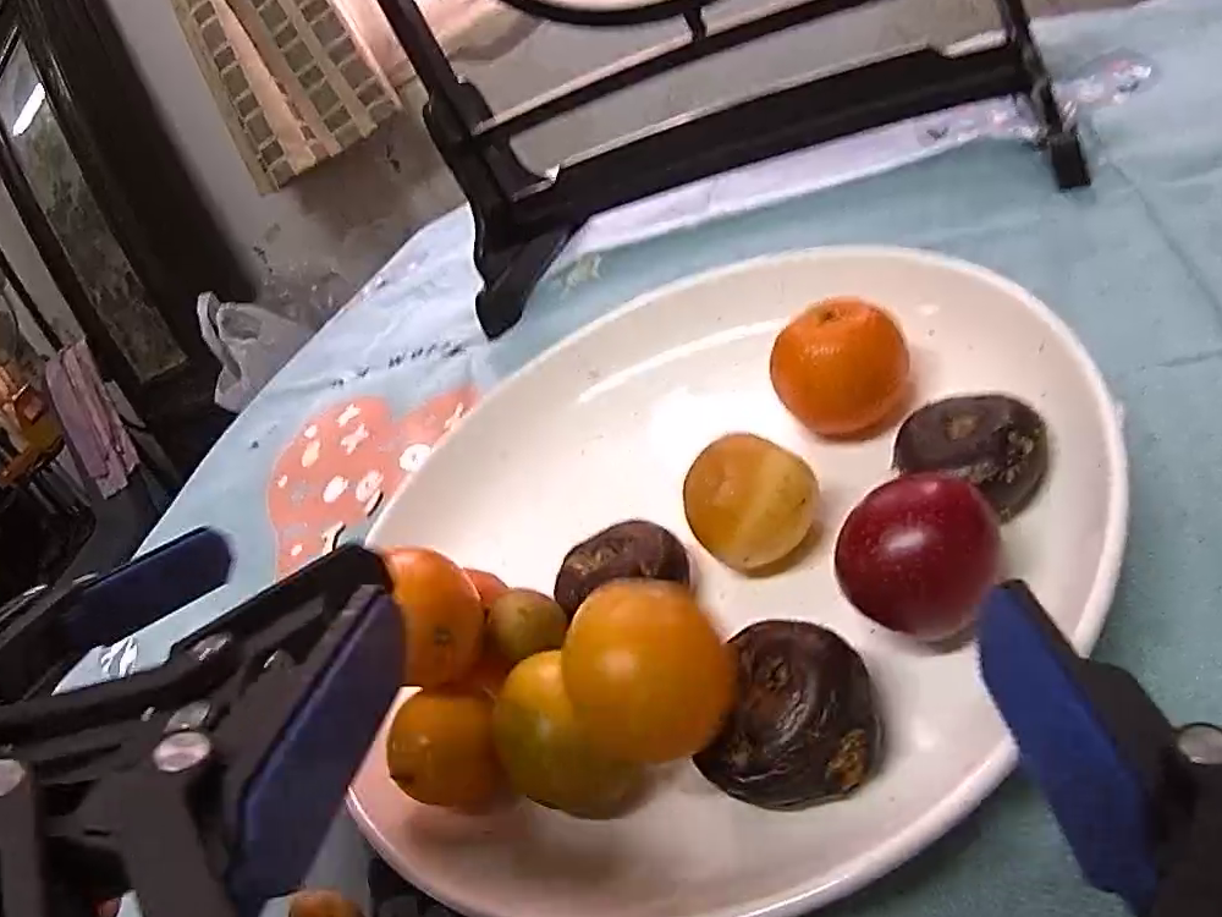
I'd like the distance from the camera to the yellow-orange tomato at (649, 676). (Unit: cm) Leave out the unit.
13.9
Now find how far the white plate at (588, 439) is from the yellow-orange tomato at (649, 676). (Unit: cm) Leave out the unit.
17.7
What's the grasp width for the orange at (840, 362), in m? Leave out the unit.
0.044
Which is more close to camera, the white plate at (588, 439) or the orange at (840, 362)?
orange
